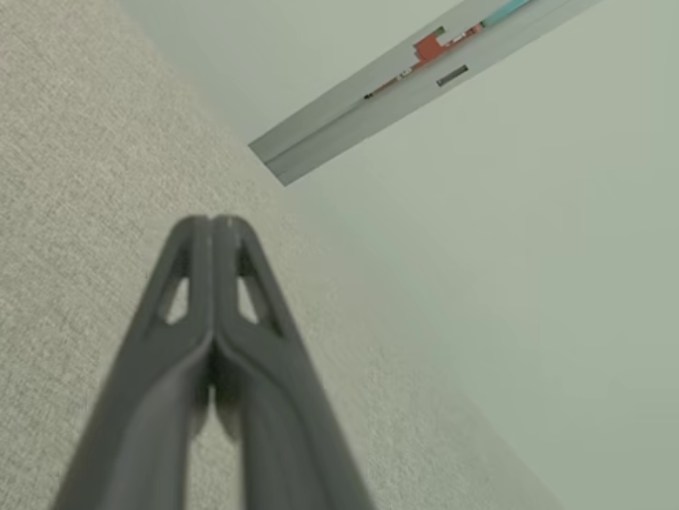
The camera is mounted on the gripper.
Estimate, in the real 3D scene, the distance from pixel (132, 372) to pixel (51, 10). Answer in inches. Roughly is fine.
About 12 inches apart.
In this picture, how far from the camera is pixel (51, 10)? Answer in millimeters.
The camera is 311 millimeters from pixel (51, 10).
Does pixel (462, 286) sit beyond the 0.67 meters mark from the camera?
yes
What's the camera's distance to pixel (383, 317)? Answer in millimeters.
524 millimeters.
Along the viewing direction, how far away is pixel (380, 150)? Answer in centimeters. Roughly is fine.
Estimated at 81 centimeters.
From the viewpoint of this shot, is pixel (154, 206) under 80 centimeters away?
yes
